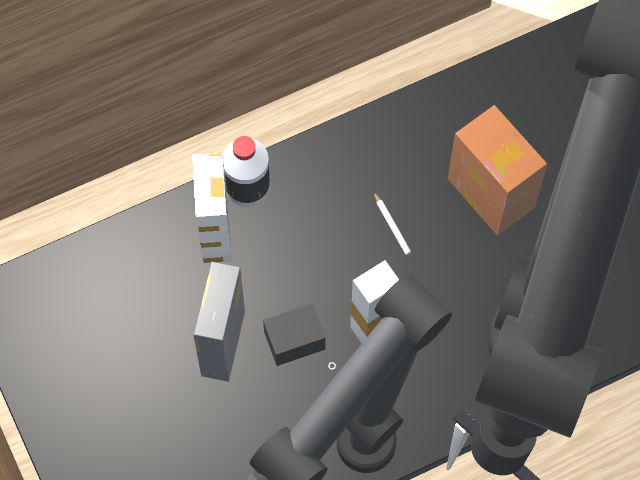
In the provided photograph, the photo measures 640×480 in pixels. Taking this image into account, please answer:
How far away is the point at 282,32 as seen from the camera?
3.14 m

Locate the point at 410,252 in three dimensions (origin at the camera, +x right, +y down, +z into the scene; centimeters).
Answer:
(12.3, 1.7, 258.2)

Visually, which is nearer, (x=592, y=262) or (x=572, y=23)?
(x=592, y=262)

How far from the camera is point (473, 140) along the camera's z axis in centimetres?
248.1

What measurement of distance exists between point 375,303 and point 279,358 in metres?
0.19

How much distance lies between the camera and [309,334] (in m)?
2.49

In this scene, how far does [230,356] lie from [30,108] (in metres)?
0.70

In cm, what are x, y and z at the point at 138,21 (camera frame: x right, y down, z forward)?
(-27.6, -33.3, 288.6)

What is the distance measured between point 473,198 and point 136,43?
0.66 m

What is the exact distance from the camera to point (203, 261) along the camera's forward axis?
257.5 centimetres

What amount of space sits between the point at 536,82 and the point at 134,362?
69.2 cm

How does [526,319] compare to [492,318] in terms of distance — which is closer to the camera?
[526,319]

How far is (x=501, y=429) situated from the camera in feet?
6.83

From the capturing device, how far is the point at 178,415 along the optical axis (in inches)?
98.58

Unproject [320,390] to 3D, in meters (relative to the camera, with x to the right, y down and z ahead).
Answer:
(0.001, 0.200, 2.517)

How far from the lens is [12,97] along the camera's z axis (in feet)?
9.57

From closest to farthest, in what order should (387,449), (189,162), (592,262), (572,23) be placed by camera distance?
(592,262), (387,449), (572,23), (189,162)

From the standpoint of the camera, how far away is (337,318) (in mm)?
2553

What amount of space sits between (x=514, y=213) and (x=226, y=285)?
1.411 ft

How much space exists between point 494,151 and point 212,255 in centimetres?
40.5

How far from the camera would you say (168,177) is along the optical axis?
3.32 meters

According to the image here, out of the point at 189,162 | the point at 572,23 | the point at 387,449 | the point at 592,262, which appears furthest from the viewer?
the point at 189,162

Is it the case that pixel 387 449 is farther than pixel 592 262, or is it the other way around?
pixel 387 449
